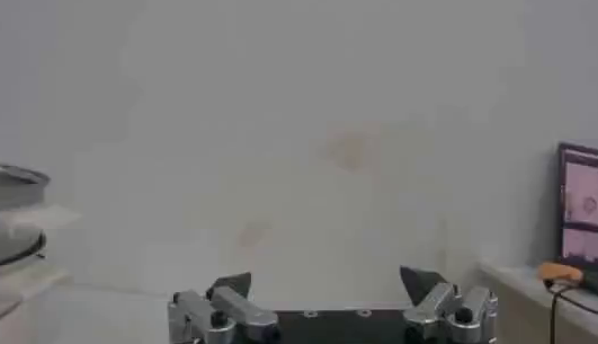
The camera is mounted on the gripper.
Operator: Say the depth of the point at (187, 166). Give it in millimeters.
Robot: 669
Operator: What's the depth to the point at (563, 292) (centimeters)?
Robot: 53.5
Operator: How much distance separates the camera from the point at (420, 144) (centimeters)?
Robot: 69.2
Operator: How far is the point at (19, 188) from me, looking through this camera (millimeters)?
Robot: 366
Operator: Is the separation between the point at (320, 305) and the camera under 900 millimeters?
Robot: Yes.
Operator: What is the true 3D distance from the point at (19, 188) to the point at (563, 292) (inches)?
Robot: 28.4
